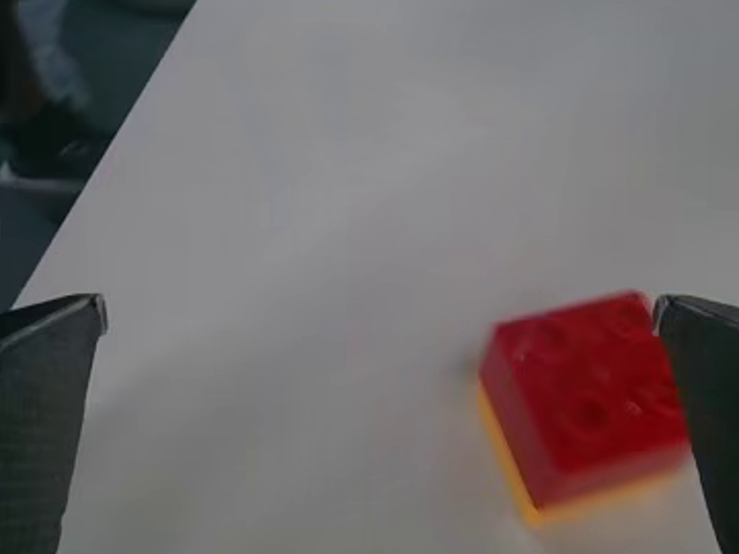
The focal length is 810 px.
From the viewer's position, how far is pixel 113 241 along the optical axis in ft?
0.606

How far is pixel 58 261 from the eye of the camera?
0.180 meters

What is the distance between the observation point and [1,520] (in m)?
0.069

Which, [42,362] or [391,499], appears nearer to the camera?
[42,362]

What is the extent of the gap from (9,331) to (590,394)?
3.58 inches

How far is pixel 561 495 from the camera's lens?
0.442ft

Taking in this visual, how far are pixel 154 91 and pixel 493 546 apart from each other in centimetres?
14.7

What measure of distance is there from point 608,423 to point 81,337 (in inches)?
3.21

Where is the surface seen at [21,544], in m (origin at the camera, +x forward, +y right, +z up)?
(0.074, -0.032, -0.025)

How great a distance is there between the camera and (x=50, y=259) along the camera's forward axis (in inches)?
7.13

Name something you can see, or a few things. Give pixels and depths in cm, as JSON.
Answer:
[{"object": "small red block", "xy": [588, 399], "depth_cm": 13.2}]

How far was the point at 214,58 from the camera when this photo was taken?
223 millimetres

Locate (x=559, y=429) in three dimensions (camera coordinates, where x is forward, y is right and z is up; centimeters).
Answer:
(12.9, 3.0, -2.4)

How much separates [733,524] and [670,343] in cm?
2.5

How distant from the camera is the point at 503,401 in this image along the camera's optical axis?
14.6cm

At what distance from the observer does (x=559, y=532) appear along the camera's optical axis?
14.7cm
